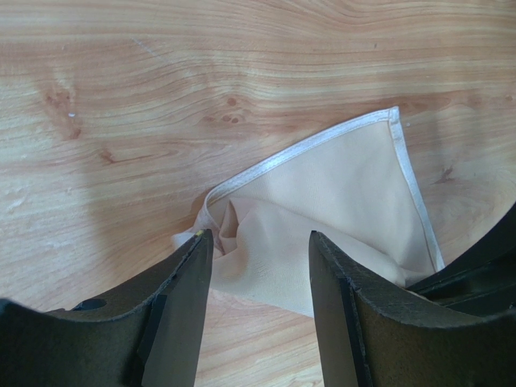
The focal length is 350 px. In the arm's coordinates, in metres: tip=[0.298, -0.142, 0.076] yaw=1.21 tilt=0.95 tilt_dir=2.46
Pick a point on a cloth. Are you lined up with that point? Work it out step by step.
Cloth: pixel (332, 187)
Spot straight below the gripper: (219, 229)
Gap right in the picture ≈ 0.083 m
Gap up in the picture ≈ 0.027 m
Picture right, in the arm's axes = (cos(yaw), sin(yaw)) = (cos(1.21), sin(1.21)) = (0.353, 0.936)
Picture up, in the arm's axes = (-sin(yaw), cos(yaw)) = (-0.936, 0.353)
Move = gap right · picture right + gap up · picture up = 0.083 · (0.353, 0.936) + 0.027 · (-0.936, 0.353) = (0.004, 0.087) m
Goal = tip + move = (0.298, -0.142) + (0.004, 0.087) = (0.302, -0.055) m
Length of the move = √(0.004² + 0.087²) = 0.087 m
Lined up (within 0.02 m)? 0.087 ≥ 0.02, so no
